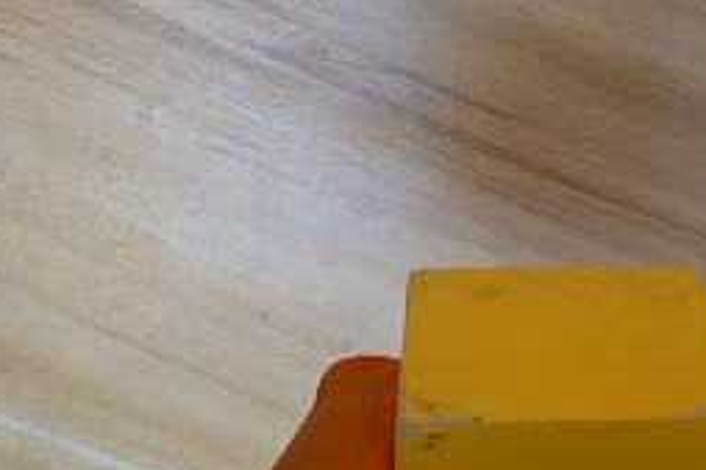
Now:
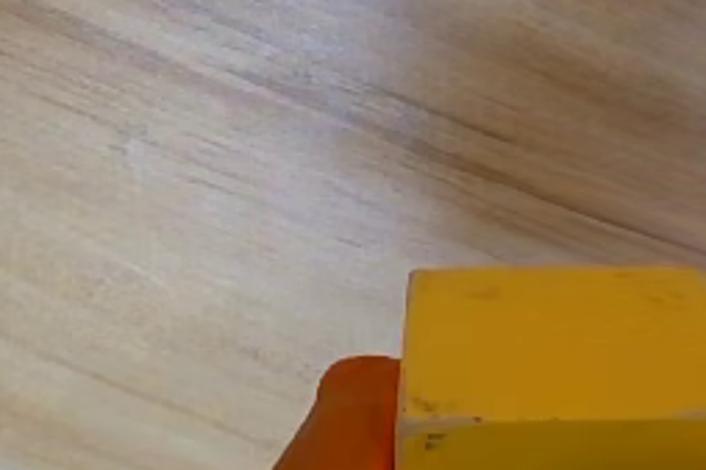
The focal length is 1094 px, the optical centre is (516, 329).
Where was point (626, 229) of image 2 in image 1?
[617, 205]
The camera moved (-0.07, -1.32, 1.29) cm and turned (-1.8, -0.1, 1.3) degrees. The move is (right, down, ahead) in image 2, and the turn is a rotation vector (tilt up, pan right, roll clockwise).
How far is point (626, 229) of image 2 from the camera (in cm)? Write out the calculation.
Same point in image 1: (617, 205)
Lens distortion: small
Without the rotation = (617, 205) rotated by (1.8, 0.1, -1.3) degrees = (616, 168)
Parallax in y = 168 - 229 = -61 px
Pixels from centre = 168 - 329 = -161 px
Depth = (focal length * move down - pixels from centre * move ahead) / parallax = (1094 * (-1.32) - (-161) * 1.29) / (-61) = (-1444.08 - (-207.69)) / (-61) = -1236.39 / (-61) = 20.3 cm
